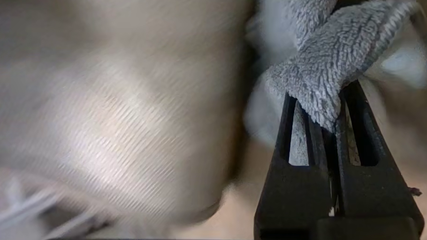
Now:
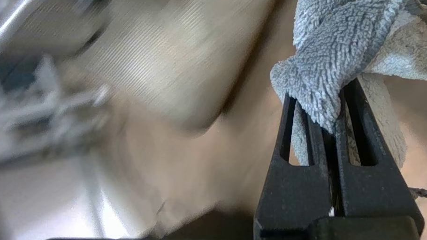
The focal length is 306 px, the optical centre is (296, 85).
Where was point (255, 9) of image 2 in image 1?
[217, 27]
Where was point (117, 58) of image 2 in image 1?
[42, 150]
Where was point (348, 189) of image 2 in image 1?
on the gripper
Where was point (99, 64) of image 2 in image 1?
[23, 162]
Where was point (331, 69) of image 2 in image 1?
moved
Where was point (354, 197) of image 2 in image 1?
on the gripper
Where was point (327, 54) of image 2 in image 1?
moved
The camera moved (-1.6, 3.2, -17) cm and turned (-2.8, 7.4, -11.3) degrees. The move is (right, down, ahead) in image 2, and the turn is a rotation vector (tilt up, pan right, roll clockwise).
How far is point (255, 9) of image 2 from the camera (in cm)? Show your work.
In image 1: (217, 27)
Lens distortion: small
With the camera's turn undone = (217, 27) rotated by (2.8, -7.4, 11.3) degrees = (188, -11)
Disparity in x = 188 - 255 = -67 px
Pixels from centre = 188 - 296 = -108 px
Depth = (focal length * move right - pixels from centre * move ahead) / disparity = (306 * (-1.6) - (-108) * (-17)) / (-67) = (-489.6 - 1836) / (-67) = -2325.6 / (-67) = 34.7 cm
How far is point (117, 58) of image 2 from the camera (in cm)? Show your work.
In image 1: (42, 150)
Lens distortion: small
With the camera's turn undone = (42, 150) rotated by (2.8, -7.4, 11.3) degrees = (-39, 81)
Disparity in x = -39 - 117 = -156 px
Pixels from centre = -39 - 296 = -335 px
Depth = (focal length * move right - pixels from centre * move ahead) / disparity = (306 * (-1.6) - (-335) * (-17)) / (-156) = (-489.6 - 5695) / (-156) = -6184.6 / (-156) = 39.6 cm
